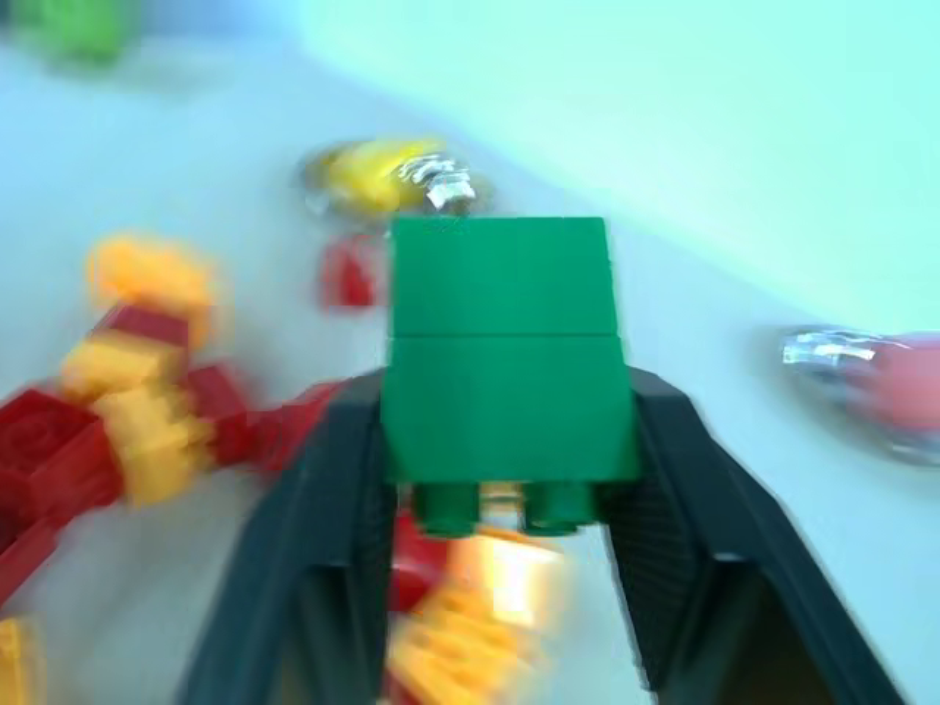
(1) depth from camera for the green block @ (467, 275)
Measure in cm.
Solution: 8.2 centimetres
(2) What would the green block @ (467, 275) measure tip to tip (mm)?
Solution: 31 millimetres
